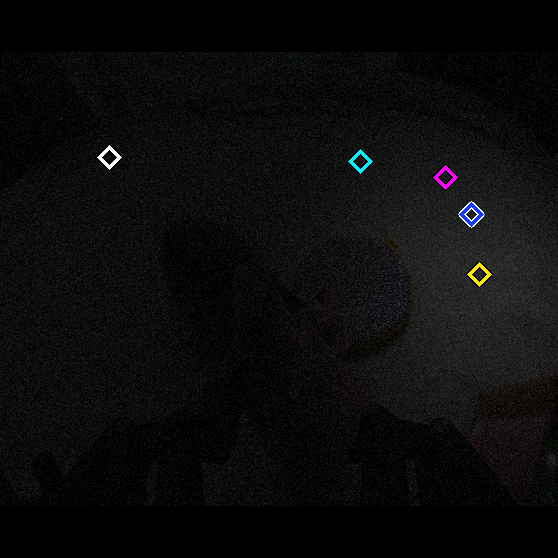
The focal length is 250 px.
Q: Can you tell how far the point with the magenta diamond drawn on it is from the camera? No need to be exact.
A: 238 mm
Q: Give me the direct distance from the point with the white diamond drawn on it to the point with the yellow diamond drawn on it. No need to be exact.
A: 664 mm
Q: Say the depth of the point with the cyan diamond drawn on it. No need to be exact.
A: 268 mm
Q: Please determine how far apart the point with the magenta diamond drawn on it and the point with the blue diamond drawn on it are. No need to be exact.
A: 59 mm
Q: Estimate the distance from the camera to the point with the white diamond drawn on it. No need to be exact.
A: 418 mm
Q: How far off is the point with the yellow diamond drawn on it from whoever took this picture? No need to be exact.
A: 183 mm
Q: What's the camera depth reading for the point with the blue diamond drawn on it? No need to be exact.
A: 212 mm
